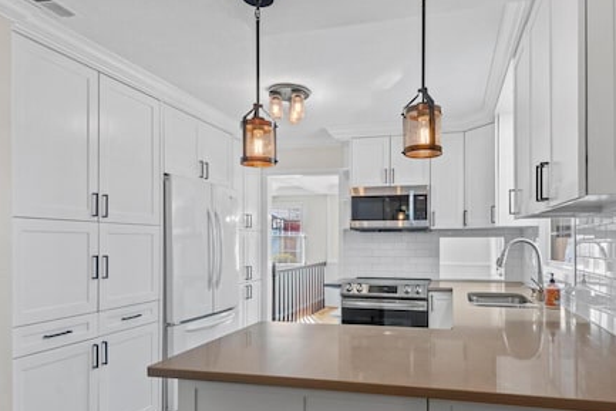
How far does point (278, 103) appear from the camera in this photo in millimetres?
3384

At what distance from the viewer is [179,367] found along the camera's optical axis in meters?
1.38

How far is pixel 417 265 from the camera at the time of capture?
4250 millimetres

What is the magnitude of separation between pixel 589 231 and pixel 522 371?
1.03m

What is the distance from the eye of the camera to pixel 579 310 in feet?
6.77

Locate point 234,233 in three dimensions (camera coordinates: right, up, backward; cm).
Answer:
(-64, -26, -403)

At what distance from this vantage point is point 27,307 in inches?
91.0

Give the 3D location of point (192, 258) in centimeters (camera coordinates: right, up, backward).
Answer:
(-86, -41, -347)

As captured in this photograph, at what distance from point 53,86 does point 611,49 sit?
2.56 metres

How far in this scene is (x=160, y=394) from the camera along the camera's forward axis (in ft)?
10.6

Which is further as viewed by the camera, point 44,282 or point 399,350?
point 44,282

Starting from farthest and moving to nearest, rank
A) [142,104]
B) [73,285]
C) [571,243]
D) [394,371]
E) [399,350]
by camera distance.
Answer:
[142,104] > [73,285] > [571,243] > [399,350] > [394,371]

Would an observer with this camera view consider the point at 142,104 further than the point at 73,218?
Yes

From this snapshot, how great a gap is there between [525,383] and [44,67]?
264 cm

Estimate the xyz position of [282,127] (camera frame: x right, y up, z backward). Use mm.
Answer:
(-229, 745, -4458)

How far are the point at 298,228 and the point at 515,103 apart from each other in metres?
7.28

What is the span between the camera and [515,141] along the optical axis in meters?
2.20

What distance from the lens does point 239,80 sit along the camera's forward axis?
3290 mm

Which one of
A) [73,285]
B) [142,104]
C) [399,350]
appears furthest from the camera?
[142,104]

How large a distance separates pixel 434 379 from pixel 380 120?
3.21 meters

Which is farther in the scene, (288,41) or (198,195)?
(198,195)

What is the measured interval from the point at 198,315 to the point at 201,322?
83 mm

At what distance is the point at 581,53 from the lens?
1.14 meters
